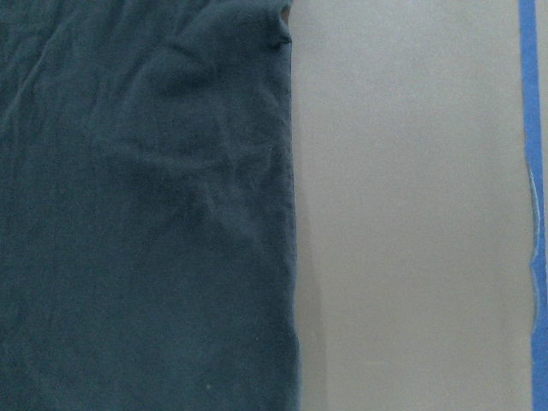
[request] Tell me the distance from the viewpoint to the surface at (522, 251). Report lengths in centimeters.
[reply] 23.2 cm
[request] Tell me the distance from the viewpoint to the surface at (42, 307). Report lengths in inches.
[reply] 10.5 in
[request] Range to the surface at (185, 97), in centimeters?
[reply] 26.7 cm
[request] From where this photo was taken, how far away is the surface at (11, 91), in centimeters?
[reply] 28.5 cm
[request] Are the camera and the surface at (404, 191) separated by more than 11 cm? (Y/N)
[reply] Y
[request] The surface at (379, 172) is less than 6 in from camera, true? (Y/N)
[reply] N
